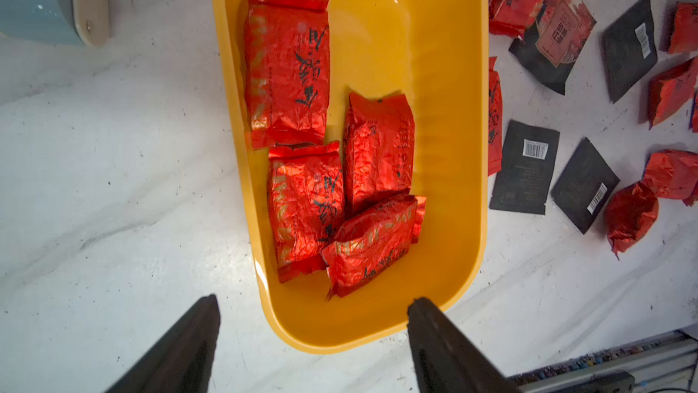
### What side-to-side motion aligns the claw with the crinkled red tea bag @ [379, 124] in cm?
right 4.8 centimeters

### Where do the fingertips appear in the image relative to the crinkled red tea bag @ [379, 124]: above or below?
below

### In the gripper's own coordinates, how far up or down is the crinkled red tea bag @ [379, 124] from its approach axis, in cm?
up 2.1 centimeters

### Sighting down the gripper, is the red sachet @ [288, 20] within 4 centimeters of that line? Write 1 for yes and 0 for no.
0

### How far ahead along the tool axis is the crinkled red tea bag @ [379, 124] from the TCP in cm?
13.0 centimeters

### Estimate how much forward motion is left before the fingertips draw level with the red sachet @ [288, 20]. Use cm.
13.0 centimeters

